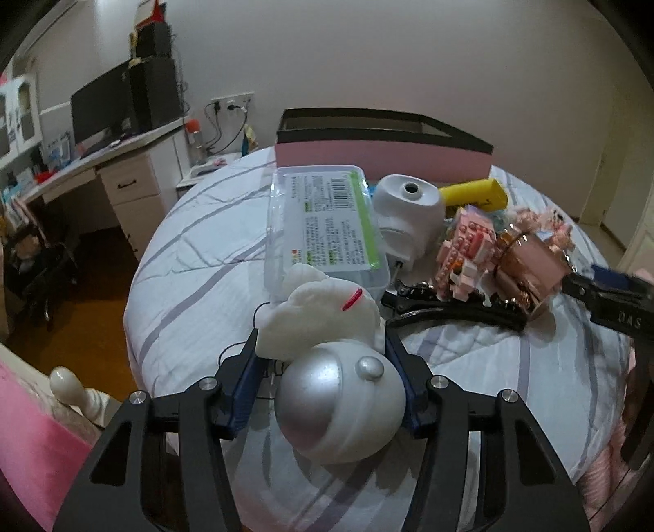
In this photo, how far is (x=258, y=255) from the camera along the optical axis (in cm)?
16.5

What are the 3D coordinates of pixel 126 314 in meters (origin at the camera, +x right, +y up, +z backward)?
(-0.132, -0.030, -0.131)

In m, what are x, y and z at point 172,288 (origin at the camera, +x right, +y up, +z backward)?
(-0.096, -0.012, -0.141)

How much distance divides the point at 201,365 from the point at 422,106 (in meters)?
1.60

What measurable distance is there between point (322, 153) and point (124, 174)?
3.296ft

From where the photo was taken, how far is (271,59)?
0.95 metres

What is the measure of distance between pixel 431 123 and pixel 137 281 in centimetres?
50.5

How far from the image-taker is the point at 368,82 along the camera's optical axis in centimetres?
107.6

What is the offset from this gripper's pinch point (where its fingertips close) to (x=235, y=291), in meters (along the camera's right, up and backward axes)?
(-0.049, 0.022, -0.010)

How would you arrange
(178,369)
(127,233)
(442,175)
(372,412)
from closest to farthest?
(372,412)
(178,369)
(442,175)
(127,233)

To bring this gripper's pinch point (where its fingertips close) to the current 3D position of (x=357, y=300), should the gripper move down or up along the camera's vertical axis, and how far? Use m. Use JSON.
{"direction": "up", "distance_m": 0.024}

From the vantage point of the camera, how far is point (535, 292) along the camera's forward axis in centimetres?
10.6

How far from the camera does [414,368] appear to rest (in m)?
0.08

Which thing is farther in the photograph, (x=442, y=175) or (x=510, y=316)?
(x=442, y=175)

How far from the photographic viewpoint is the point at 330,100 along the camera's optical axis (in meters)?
1.14

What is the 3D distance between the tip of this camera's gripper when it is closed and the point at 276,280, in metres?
0.04

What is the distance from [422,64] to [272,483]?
5.428 feet

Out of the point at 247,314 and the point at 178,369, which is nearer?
the point at 178,369

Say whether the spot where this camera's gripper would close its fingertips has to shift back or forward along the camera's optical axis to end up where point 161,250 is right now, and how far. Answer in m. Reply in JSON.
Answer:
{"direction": "forward", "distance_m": 0.041}

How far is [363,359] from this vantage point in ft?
0.23

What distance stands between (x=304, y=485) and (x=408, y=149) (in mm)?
298

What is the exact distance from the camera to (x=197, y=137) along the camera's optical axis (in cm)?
108.0

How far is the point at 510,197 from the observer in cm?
25.6

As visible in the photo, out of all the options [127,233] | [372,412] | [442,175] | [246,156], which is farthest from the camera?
[127,233]

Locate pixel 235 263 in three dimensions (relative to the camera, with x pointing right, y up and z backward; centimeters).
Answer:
(-5.6, 0.4, -16.0)

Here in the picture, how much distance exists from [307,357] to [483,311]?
0.330 ft

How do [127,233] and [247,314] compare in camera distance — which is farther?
[127,233]
